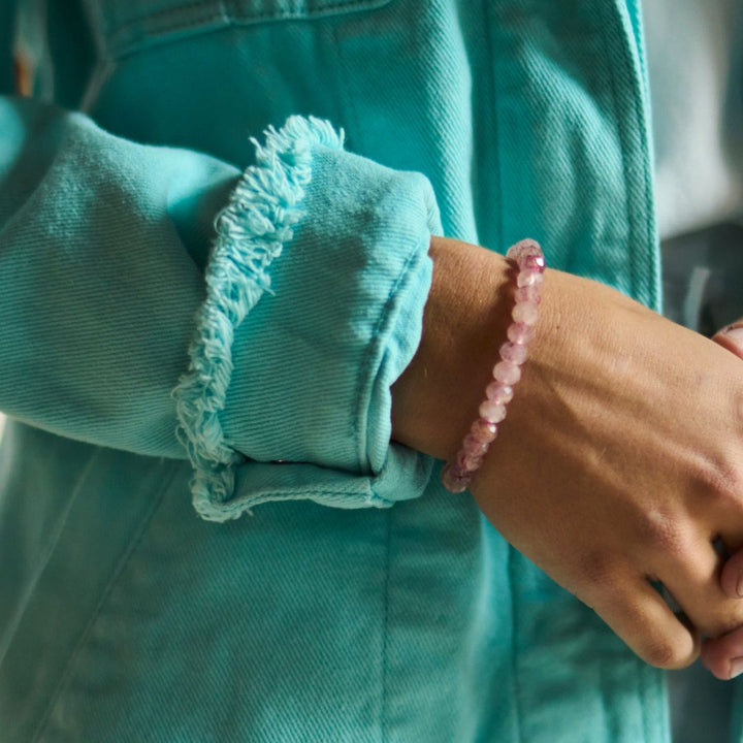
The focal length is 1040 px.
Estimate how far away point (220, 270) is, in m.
0.27
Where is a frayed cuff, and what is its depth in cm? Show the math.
Location: (237, 296)
Edge pixels: (194, 507), (293, 117)
Size in the image = √((293 - 194)² + (507 - 117)²) = 402 px
Actual size ≈ 10.8 cm
Depth = focal length · actual size / size in the image = 1040 · 10.8 / 402 = 27.9 cm
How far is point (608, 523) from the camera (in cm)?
28.7
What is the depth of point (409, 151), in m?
0.33
